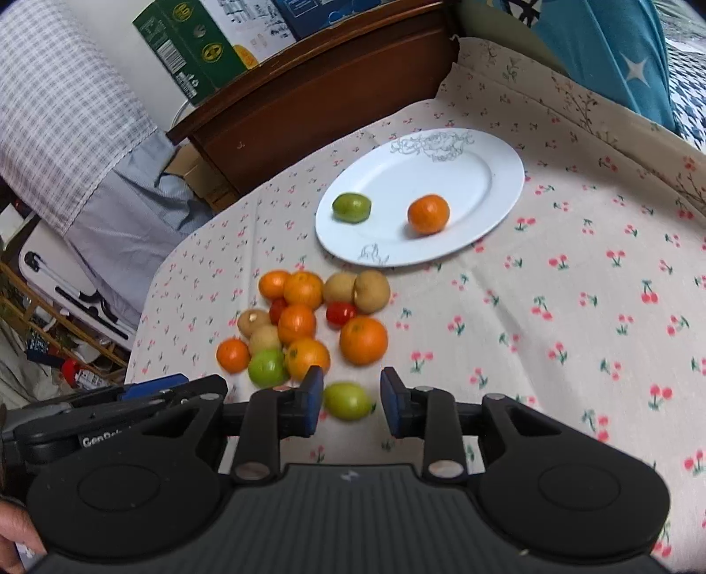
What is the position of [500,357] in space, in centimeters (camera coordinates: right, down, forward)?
(8.7, 3.5, 17.2)

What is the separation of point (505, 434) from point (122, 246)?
0.80 meters

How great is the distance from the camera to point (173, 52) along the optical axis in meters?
0.33

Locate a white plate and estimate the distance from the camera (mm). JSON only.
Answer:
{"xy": [419, 176], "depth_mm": 308}

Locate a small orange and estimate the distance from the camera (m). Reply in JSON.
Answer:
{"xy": [427, 214], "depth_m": 0.236}

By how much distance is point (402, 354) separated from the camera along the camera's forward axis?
205mm

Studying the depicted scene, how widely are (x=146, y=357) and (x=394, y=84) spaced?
0.51 metres

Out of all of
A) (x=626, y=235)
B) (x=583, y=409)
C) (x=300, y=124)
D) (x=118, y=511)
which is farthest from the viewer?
(x=300, y=124)

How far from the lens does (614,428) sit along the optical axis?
4.41 inches

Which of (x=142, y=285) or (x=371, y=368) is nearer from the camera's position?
(x=371, y=368)

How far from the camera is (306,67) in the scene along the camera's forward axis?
1.255 ft

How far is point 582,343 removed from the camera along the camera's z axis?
14.9cm

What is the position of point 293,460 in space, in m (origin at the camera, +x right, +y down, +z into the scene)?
(-0.035, 0.105, 0.191)

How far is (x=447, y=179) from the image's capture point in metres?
0.29

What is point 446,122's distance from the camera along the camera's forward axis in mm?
364

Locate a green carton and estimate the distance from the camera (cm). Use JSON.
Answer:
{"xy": [194, 48], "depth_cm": 32.9}

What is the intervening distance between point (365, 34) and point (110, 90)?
23.84 inches

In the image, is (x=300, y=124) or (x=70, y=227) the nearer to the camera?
(x=300, y=124)

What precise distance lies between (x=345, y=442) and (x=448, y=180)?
0.24m

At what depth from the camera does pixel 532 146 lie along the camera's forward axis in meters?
0.27

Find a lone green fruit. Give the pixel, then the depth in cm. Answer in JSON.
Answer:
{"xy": [347, 400], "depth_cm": 18.2}
